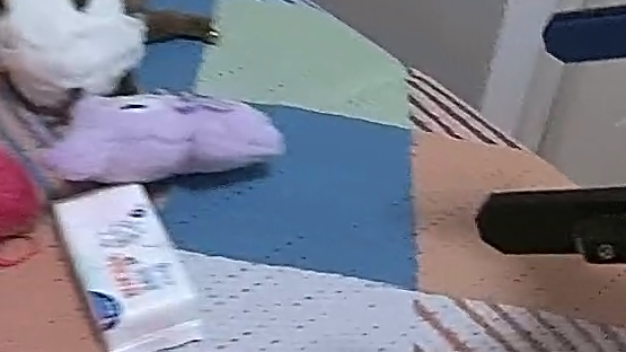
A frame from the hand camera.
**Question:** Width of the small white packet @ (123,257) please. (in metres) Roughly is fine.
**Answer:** It measures about 0.04 m.

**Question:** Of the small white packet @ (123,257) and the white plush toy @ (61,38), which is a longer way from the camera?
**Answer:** The white plush toy, it's more distant.

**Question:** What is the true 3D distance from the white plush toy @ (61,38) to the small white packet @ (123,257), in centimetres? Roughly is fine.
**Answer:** Roughly 13 cm in a straight line.

